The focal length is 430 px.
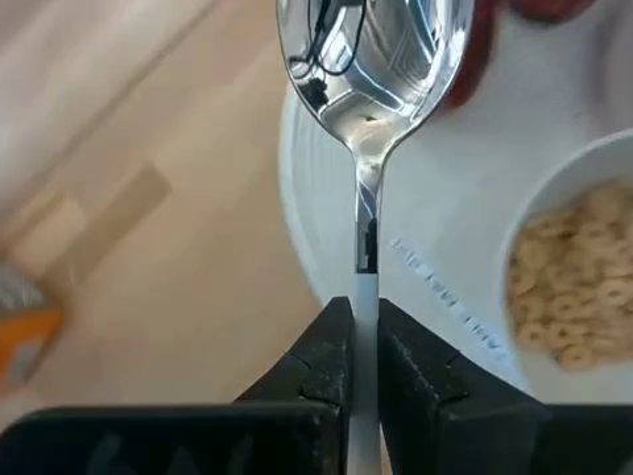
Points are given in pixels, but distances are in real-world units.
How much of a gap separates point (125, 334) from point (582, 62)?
1.075 feet

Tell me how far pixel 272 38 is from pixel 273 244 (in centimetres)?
13.3

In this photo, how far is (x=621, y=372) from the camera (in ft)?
0.743

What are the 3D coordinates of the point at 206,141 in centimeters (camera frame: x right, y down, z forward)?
(-7.1, -6.1, 27.5)

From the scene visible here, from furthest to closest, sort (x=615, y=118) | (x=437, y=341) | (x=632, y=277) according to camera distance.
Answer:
1. (x=615, y=118)
2. (x=632, y=277)
3. (x=437, y=341)

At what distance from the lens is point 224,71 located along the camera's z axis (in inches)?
10.93

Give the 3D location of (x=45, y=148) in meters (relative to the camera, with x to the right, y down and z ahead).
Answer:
(-0.180, -0.059, 0.284)

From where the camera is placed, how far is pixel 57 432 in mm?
36

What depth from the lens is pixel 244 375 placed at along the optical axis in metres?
0.259

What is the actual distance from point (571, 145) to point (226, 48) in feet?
0.735

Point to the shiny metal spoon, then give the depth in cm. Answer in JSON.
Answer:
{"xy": [373, 79], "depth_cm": 9.7}

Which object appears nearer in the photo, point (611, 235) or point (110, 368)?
point (611, 235)

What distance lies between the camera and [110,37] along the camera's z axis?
28.7 cm

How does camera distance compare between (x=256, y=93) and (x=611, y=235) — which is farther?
(x=256, y=93)

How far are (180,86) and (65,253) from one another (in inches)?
5.19

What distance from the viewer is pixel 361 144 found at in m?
0.098

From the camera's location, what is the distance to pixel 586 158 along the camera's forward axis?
0.191m

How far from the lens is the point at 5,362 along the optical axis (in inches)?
9.21
